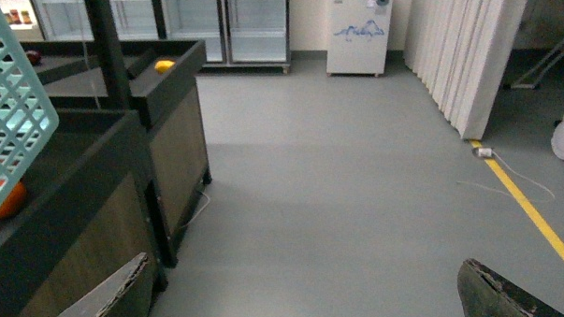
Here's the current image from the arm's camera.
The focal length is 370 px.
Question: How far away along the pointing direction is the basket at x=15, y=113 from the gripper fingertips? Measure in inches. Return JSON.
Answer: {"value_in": 12.3}

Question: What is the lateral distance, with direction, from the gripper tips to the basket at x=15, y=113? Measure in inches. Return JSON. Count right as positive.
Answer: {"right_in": -11.5}

